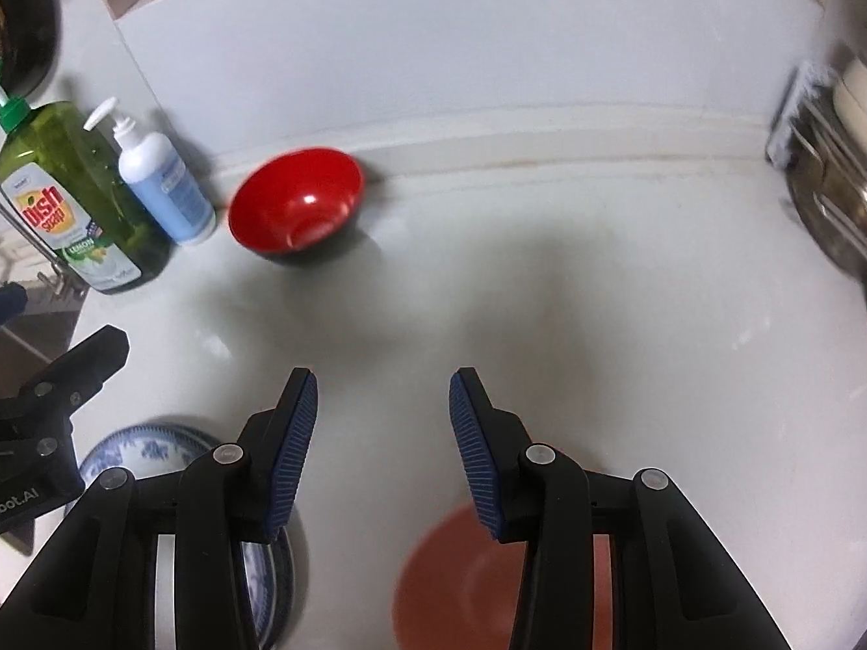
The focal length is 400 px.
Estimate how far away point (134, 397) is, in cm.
30.0
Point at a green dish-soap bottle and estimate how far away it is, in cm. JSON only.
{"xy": [57, 170], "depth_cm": 24.6}
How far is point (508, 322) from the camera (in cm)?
28.6
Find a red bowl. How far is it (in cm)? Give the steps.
Location: (306, 194)
Endpoints: (233, 234), (360, 168)
Apparent size = sqrt((360 - 233)^2 + (234 - 168)^2) = 143 px
True size ≈ 11.8 cm
Distance from the camera = focal length * true size / apparent size = 400 * 11.8 / 143 = 33.0 cm
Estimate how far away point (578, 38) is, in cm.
27.3
